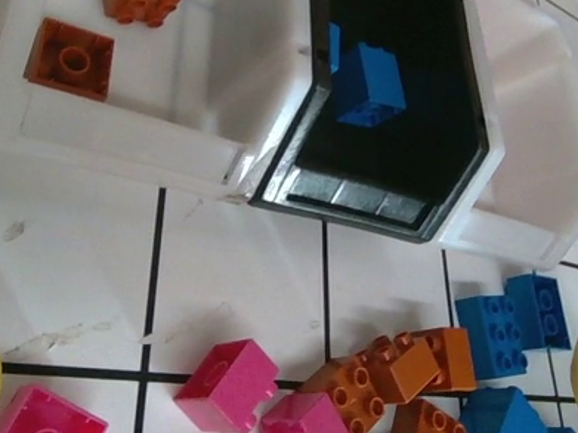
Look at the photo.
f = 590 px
In this photo, which edge of the magenta brick located at column 234, row 379 faces toward the blue brick located at column 490, row 319: left or right?
Answer:
right
If something were placed exactly halfway between the blue brick located at column 490, row 319 and the magenta brick located at column 234, row 379, would it appear to the left of the blue brick located at column 490, row 319?
Answer:
yes
Which of the magenta brick located at column 234, row 379 or the blue brick located at column 490, row 319 would a ball rolled straight from the camera at constant speed hit first, if aimed at each in turn?
Answer:
the magenta brick
